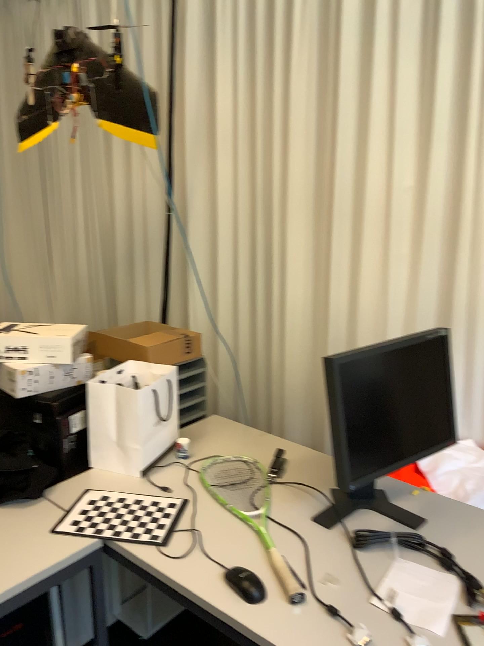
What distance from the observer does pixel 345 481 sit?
1396 mm

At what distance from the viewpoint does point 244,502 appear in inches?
62.5

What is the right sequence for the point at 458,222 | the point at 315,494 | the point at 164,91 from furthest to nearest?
1. the point at 164,91
2. the point at 458,222
3. the point at 315,494

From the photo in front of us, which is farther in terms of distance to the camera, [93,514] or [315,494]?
[315,494]

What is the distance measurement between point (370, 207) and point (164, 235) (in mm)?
1064

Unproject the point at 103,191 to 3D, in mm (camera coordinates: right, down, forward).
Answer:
(-717, -646, 2797)

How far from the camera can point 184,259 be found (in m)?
2.44

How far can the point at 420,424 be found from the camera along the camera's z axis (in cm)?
156

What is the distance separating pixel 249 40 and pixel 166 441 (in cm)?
155

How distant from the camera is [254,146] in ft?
7.11

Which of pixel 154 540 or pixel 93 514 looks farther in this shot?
pixel 93 514

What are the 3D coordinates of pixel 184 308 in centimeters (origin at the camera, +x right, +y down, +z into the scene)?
(-27, -4, 256)

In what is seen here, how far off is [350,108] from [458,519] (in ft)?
4.51

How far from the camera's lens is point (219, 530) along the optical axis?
1.46 metres

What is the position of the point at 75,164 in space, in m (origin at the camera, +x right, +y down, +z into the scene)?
(-0.89, -0.82, 2.90)

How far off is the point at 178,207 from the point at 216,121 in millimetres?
411

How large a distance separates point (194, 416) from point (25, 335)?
74 cm

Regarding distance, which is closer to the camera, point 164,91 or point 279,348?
point 279,348

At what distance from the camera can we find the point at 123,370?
189 centimetres

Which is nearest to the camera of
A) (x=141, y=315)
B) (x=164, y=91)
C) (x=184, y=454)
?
(x=184, y=454)

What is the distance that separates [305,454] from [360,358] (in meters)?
0.61

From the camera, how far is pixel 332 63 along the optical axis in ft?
6.20

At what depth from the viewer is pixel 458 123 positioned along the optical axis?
1.70 metres
